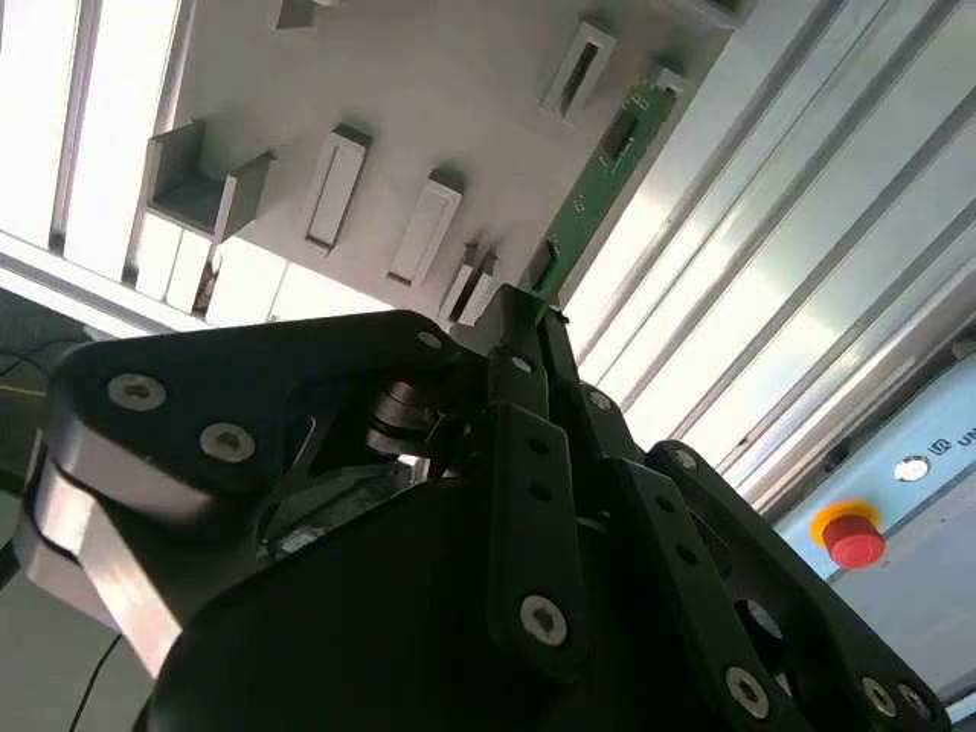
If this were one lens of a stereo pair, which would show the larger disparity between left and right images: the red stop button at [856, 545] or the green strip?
the green strip
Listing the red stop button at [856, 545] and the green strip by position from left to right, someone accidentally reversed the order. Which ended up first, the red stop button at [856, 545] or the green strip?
the red stop button
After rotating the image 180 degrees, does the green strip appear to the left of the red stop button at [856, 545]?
no
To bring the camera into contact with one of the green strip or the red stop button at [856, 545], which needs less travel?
the green strip
